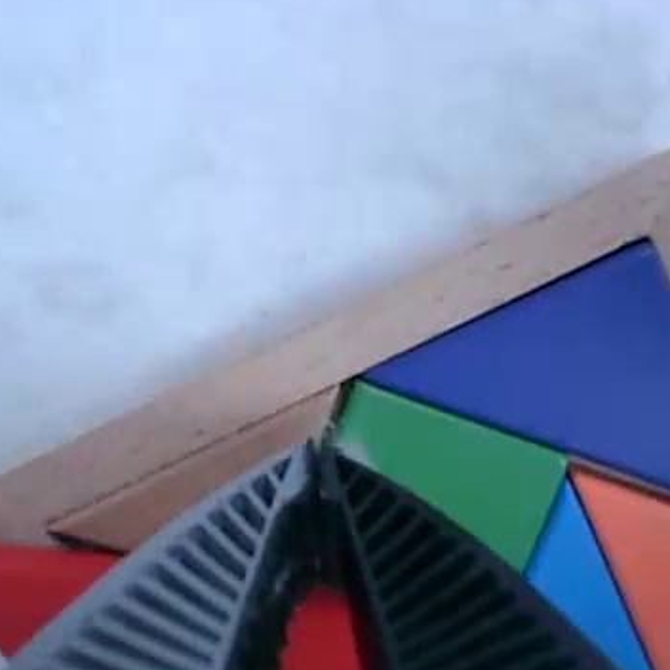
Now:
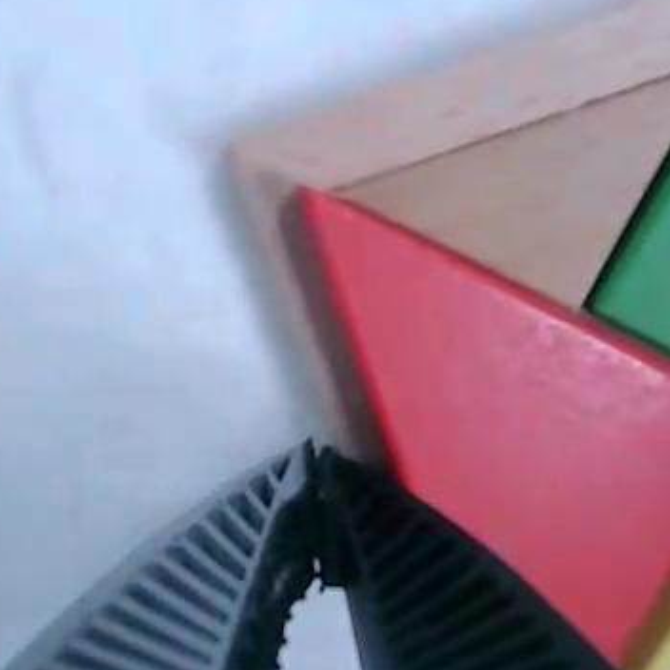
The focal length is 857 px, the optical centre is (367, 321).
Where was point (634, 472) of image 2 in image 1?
out of view
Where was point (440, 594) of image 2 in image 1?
on the gripper
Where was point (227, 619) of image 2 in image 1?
on the gripper
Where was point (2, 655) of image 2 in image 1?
out of view
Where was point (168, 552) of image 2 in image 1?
on the gripper
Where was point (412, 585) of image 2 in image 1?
on the gripper
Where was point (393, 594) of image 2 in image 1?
on the gripper
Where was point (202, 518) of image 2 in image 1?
on the gripper
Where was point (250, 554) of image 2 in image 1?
on the gripper
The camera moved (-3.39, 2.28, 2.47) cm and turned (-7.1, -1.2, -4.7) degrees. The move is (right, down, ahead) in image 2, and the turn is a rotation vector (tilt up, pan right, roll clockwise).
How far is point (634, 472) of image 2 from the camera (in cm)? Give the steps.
Match in image 1: out of view, so can't triangulate
Estimated depth: about 12.2 cm
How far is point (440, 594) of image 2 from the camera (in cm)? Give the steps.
Match in image 1: it moves with the camera, so can't triangulate
Estimated depth: about 9.8 cm
